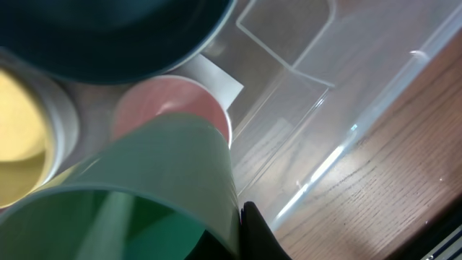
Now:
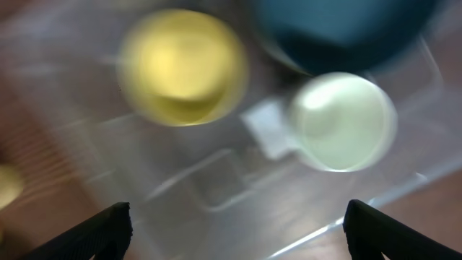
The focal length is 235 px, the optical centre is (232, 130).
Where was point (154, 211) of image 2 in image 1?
out of view
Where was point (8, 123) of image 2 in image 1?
out of view
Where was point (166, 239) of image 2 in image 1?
out of view
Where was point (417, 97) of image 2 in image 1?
[309, 31]
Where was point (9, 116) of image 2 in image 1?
out of view
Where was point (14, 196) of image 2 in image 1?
out of view
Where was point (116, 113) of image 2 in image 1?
out of view
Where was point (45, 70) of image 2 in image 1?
out of view
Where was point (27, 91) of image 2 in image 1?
out of view
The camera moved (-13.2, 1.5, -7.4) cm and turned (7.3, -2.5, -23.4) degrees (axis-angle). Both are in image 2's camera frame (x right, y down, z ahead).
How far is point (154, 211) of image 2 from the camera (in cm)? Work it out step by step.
Same point in image 1: out of view, so can't triangulate
Estimated depth ~ 35.0 cm
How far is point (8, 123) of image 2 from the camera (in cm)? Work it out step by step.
Same point in image 1: out of view, so can't triangulate
Estimated depth ~ 35.1 cm
